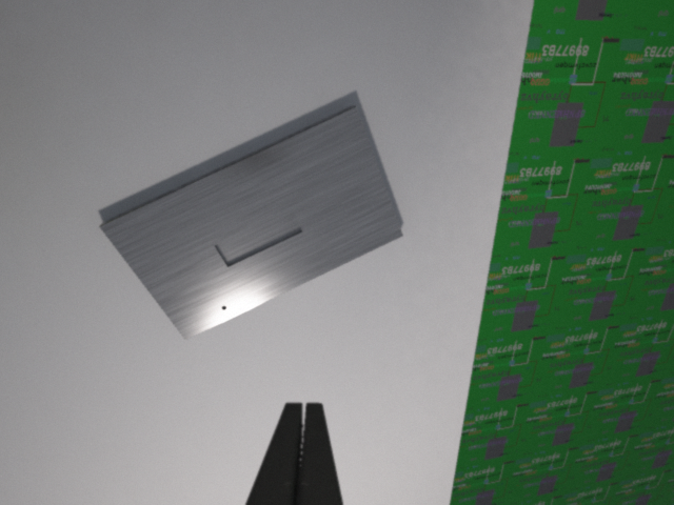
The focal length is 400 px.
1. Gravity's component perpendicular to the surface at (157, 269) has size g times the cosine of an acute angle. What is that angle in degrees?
0 degrees.
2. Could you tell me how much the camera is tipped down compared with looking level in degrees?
63 degrees.
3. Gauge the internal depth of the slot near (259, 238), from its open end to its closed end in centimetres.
0.4 cm.
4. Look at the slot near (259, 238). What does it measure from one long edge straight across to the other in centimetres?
2.1 cm.
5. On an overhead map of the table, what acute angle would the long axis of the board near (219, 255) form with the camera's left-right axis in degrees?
23 degrees.
